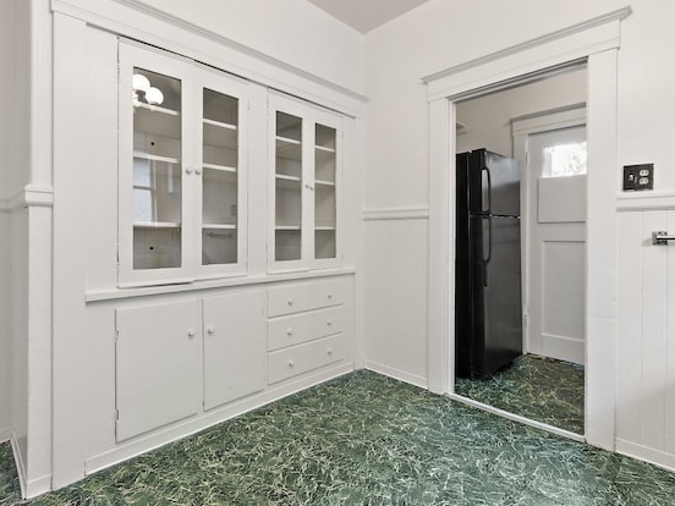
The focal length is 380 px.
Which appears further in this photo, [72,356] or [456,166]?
[456,166]

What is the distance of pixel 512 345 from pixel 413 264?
1.23 metres

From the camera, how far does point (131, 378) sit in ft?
6.05

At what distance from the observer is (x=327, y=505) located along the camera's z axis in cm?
154

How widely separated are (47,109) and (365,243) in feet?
7.37

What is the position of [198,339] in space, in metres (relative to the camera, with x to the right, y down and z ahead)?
(-0.79, 0.49, 2.12)

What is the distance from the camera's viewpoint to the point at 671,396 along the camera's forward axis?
184 cm

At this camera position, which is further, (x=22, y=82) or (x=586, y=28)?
(x=586, y=28)

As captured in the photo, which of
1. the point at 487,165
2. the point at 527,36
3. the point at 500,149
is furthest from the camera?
the point at 500,149

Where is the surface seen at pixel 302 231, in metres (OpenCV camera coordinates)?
(-0.26, -0.16, 2.76)

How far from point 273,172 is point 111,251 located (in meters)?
1.12

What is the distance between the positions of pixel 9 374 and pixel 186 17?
2.16 meters

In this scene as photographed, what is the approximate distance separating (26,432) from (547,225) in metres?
3.93

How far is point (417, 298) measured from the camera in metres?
2.84

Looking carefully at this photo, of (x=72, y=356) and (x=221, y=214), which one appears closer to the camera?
(x=72, y=356)

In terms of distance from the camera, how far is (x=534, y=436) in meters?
2.11

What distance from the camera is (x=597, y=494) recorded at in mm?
1647

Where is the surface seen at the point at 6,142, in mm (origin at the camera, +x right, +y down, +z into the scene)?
(-1785, -597, 1971)

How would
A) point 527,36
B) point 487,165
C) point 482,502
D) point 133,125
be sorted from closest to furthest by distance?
point 482,502 < point 133,125 < point 527,36 < point 487,165

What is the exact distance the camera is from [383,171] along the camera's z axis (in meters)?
3.04

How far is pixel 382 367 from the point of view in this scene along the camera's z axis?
121 inches

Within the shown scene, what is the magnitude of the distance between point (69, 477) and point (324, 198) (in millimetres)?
2231

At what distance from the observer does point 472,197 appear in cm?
294
